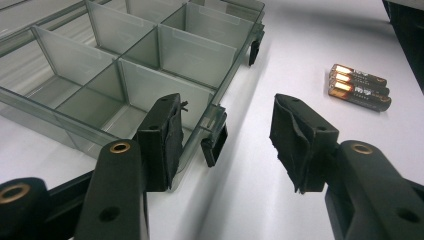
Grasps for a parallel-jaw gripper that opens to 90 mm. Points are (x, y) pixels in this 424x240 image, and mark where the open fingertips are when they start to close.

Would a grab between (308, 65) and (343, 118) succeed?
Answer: No

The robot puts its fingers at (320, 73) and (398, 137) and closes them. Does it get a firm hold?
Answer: No

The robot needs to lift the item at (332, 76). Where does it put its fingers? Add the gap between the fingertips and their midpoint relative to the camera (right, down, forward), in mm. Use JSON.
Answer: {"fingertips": [[338, 114], [340, 63]], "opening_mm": 87, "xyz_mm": [125, -34, 212]}

